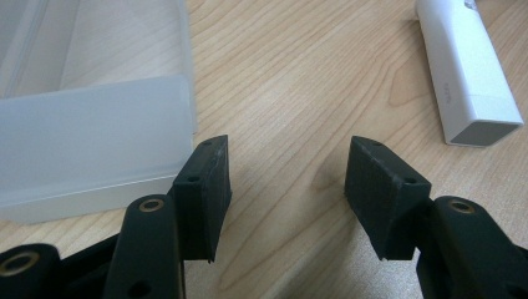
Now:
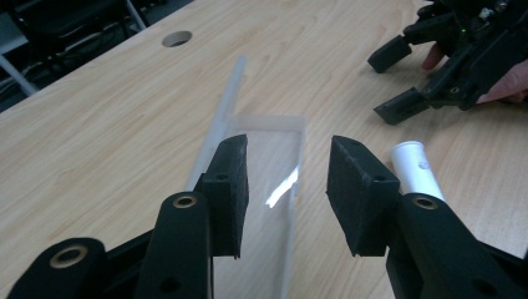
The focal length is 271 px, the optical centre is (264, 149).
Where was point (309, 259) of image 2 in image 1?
[272, 115]
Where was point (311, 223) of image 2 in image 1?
[286, 74]
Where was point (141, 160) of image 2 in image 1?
out of view
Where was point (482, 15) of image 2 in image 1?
out of view
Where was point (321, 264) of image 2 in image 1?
[289, 123]
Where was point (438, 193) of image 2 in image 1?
[488, 41]
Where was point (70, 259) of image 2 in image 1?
on the gripper
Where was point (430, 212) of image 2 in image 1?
on the gripper
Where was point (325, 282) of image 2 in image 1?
[290, 144]
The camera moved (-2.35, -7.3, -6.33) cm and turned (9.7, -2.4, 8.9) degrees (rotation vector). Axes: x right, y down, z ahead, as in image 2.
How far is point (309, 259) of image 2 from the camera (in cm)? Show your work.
Match in image 1: (272, 115)
Lens distortion: small
Corrected for the turn = (272, 115) rotated by (-9.7, 2.4, -8.9) degrees = (281, 159)
Disparity in y = 159 - 259 = -100 px
Pixels from centre = 159 - 149 = 10 px
Depth = (focal length * move down - pixels from centre * move ahead) / disparity = (271 * (-7.3) - 10 * (-6.33)) / (-100) = (-1978.3 - (-63.3)) / (-100) = -1915 / (-100) = 19.1 cm
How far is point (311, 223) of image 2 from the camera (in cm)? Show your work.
Match in image 1: (286, 74)
Lens distortion: small
Corrected for the turn = (286, 74) rotated by (-9.7, 2.4, -8.9) degrees = (289, 118)
Disparity in y = 118 - 223 = -105 px
Pixels from centre = 118 - 149 = -31 px
Depth = (focal length * move down - pixels from centre * move ahead) / disparity = (271 * (-7.3) - (-31) * (-6.33)) / (-105) = (-1978.3 - 196.23) / (-105) = -2174.53 / (-105) = 20.7 cm
